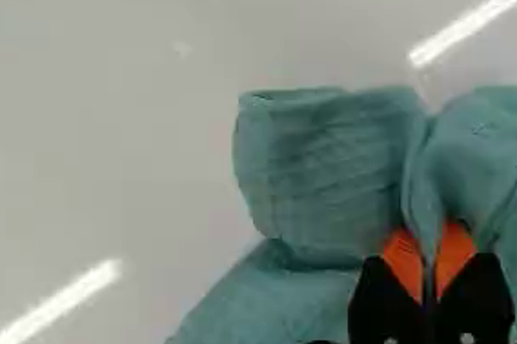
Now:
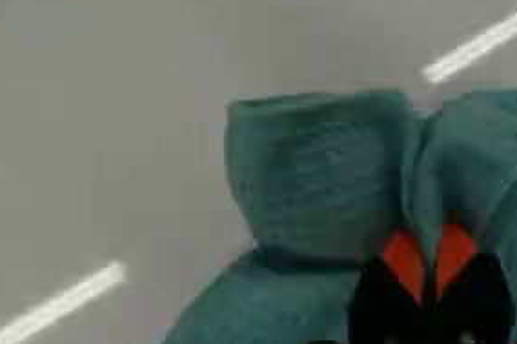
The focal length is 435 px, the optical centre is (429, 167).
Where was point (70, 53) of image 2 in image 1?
[10, 2]
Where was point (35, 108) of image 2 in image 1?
out of view
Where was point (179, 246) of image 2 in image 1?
[122, 176]
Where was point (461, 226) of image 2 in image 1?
moved
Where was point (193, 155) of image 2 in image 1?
[133, 91]
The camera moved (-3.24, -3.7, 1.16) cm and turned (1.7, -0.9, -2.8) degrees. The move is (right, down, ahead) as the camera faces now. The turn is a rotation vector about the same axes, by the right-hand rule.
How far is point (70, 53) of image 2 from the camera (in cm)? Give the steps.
In image 1: (10, 2)
Lens distortion: too large to triangulate
Depth by eye ≈ 25.1 cm
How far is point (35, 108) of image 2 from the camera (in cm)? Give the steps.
In image 1: out of view, so can't triangulate
Depth by eye ≈ 24.3 cm
